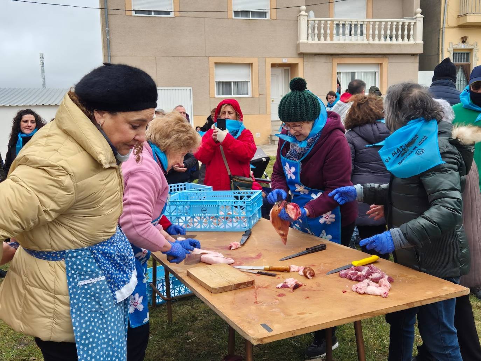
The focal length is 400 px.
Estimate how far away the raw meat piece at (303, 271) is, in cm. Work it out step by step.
Edge pixels: (290, 265), (314, 275)
Actual size across the view: about 14.6 cm
Size in the image = sqrt((314 - 290)^2 + (275 - 265)^2) = 26 px
Distance = focal length * actual size / size in the image = 400 * 14.6 / 26 = 224.6 cm
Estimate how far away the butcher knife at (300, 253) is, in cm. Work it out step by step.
Edge pixels: (279, 260), (326, 245)
Actual size across the view: about 32.5 cm
Size in the image = sqrt((326 - 279)^2 + (260 - 245)^2) = 49 px
Distance = focal length * actual size / size in the image = 400 * 32.5 / 49 = 265.3 cm
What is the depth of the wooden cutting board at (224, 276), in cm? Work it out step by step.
Edge pixels: (187, 270), (254, 283)
Actual size across the view: about 36.9 cm
Size in the image = sqrt((254 - 187)^2 + (283 - 270)^2) = 68 px
Distance = focal length * actual size / size in the image = 400 * 36.9 / 68 = 217.1 cm
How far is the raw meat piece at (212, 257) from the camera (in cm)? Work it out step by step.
Edge pixels: (191, 253), (234, 260)
Actual size across the view: about 26.6 cm
Size in the image = sqrt((234 - 191)^2 + (260 - 253)^2) = 44 px
Distance = focal length * actual size / size in the image = 400 * 26.6 / 44 = 241.8 cm
